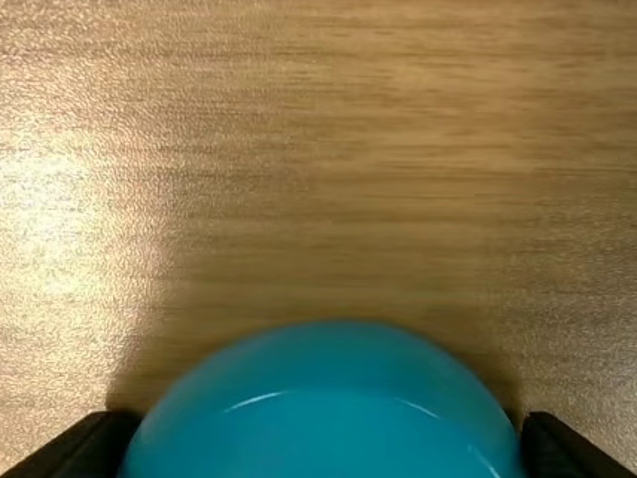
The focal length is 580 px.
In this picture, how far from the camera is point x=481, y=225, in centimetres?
8.8
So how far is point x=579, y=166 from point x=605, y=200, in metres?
0.007
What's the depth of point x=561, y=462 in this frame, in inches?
2.8
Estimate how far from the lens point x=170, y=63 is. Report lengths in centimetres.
8.2
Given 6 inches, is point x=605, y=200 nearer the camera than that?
Yes
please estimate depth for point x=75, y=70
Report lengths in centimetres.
8.2
